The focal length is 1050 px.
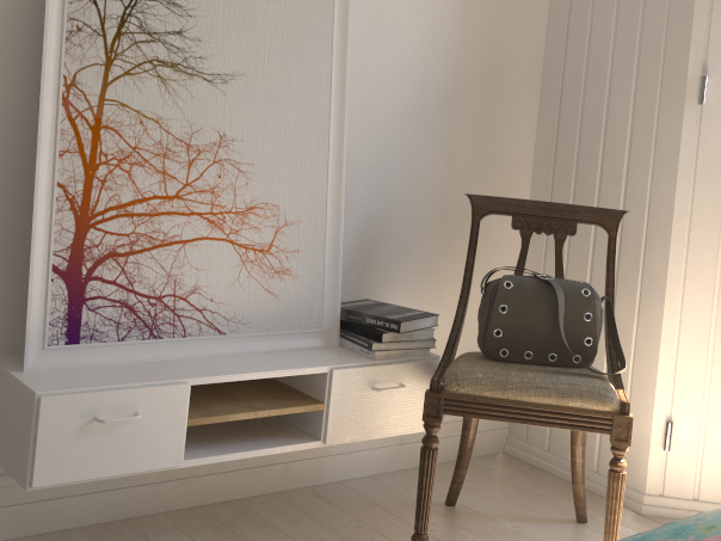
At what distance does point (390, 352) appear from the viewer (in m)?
2.91

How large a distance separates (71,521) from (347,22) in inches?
58.1

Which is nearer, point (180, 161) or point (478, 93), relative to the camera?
point (180, 161)

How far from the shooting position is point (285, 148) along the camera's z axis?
286cm

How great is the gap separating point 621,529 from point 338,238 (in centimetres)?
115

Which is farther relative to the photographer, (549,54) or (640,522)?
(549,54)

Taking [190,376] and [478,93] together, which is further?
[478,93]

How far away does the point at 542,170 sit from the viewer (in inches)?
138

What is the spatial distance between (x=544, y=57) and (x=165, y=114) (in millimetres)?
1418

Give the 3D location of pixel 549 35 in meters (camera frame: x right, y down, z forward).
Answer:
(0.64, -0.79, 3.46)

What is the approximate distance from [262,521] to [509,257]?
3.91 ft

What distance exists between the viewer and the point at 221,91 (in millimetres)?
2735

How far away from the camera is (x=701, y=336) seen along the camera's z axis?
3.10m

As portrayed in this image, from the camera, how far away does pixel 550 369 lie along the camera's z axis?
2.76 metres

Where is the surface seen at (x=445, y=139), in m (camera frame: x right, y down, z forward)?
(0.27, -0.41, 3.30)

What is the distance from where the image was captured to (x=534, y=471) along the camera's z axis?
3.49m

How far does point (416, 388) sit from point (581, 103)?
3.62 feet

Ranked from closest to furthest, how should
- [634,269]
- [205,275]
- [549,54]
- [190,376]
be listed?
[190,376], [205,275], [634,269], [549,54]

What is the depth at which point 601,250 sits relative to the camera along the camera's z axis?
130 inches

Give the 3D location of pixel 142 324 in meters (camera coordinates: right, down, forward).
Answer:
(-0.53, 0.12, 2.66)

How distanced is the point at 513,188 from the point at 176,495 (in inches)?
55.9

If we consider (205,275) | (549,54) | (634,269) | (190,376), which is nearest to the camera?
(190,376)

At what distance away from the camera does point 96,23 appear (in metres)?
2.53
